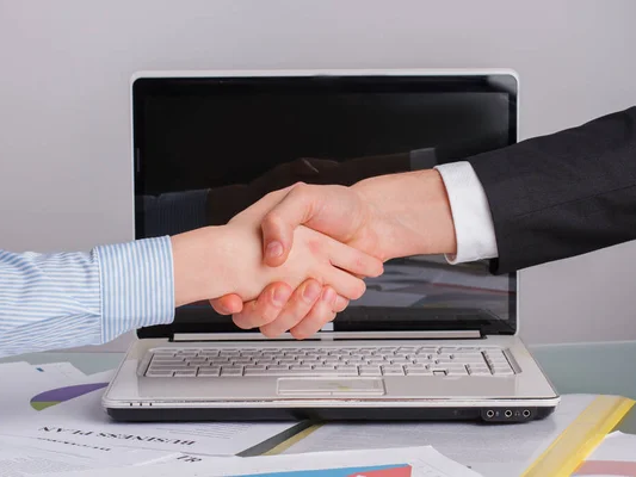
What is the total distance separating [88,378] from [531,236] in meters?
0.61

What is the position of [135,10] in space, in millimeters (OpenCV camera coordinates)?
(-319, -399, 1514)

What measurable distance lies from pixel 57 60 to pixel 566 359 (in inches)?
39.2

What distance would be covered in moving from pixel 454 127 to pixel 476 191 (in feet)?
0.39

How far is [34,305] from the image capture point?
93 cm

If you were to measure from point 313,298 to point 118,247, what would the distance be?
244mm

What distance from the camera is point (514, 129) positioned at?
119cm

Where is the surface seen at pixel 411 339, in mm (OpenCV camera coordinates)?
(131, 142, 1218)

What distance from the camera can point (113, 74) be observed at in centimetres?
153

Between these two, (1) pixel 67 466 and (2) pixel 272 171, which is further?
(2) pixel 272 171

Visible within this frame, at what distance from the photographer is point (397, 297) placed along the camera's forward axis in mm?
1226

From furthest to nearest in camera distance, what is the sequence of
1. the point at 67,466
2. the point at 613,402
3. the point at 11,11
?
the point at 11,11 > the point at 613,402 > the point at 67,466

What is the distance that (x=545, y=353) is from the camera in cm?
135

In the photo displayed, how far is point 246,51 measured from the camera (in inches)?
60.0

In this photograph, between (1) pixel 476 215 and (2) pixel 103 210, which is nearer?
(1) pixel 476 215

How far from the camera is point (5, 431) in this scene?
926mm

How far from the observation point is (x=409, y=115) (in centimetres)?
119

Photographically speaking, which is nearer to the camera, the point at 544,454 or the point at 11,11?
the point at 544,454

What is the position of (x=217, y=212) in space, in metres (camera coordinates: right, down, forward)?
(-0.14, -0.04, 1.21)

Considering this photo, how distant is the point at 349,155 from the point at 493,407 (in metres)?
0.43

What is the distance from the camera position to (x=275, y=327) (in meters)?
1.08

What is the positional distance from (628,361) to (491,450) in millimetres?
527

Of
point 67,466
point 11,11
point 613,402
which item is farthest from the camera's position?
point 11,11
